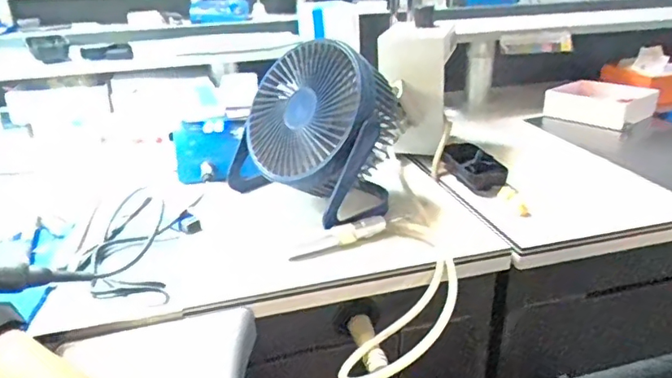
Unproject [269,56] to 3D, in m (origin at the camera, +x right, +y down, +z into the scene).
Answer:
(-0.097, -0.194, 0.794)

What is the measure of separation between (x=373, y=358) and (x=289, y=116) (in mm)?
265

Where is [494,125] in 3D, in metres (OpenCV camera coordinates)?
(0.272, -0.110, 0.929)

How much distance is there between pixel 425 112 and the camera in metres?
0.694

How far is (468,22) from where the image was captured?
117.0 centimetres

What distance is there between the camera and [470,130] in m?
0.897

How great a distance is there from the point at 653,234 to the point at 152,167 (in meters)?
0.598

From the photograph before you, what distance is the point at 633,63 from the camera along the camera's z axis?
3.554 ft

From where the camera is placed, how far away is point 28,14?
7.041 feet

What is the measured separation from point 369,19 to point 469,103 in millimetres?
234

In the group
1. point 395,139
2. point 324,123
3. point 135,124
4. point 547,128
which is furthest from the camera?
point 547,128

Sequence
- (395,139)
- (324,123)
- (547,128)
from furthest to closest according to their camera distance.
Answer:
(547,128), (395,139), (324,123)

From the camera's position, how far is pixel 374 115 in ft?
1.821

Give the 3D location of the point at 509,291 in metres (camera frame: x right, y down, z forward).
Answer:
(0.217, 0.128, 0.676)

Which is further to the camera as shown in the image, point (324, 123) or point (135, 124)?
point (135, 124)

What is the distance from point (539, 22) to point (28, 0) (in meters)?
1.931

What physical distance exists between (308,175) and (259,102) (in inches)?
4.87

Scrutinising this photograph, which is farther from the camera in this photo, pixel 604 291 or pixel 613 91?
pixel 613 91

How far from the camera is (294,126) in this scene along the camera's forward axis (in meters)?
0.579

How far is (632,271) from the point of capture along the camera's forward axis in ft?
2.032

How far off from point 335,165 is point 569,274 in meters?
0.299

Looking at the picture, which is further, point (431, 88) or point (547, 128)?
point (547, 128)

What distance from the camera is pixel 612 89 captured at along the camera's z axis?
3.135ft
